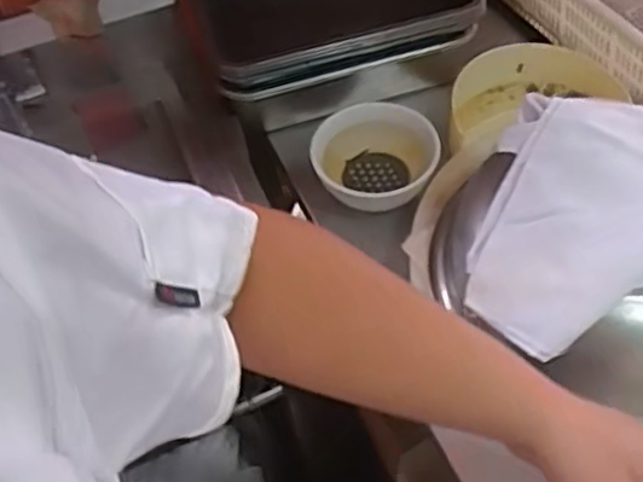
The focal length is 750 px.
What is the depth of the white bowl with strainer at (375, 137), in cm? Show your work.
Edge pixels: (309, 155), (441, 155)
Real size ≈ 17.3 cm
Apparent size = 441 − 309 = 132 px
Depth = focal length × real size ÷ apparent size = 750 × 17.3 ÷ 132 = 98.3 cm
